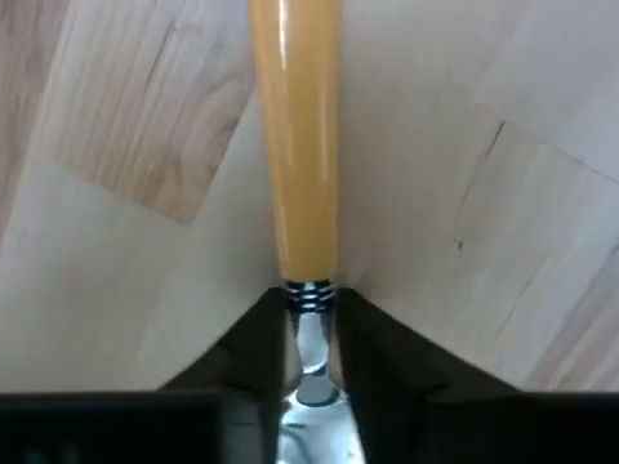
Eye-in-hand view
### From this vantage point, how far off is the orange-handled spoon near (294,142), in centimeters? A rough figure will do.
about 9 centimeters

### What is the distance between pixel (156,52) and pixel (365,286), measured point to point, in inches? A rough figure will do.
about 3 inches

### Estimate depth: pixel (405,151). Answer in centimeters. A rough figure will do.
about 10 centimeters

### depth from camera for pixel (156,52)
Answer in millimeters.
about 89 millimeters

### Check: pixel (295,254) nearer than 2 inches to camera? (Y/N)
N

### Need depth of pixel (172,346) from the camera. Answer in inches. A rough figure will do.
about 4 inches

